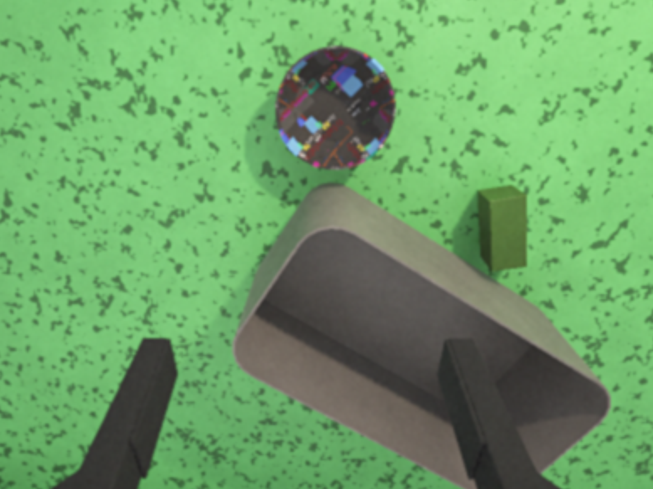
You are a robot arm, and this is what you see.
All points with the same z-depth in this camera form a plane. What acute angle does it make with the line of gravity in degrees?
67
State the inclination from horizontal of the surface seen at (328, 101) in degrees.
0
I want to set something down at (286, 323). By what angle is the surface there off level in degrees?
89
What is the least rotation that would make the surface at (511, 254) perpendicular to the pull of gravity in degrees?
0
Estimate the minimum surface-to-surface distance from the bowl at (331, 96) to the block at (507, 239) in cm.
10.3
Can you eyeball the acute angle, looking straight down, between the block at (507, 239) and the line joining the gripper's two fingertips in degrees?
80
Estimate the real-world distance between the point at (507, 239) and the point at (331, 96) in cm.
19.8
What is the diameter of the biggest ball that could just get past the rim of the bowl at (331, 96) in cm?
9.3
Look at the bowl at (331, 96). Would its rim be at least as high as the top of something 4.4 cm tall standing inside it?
no
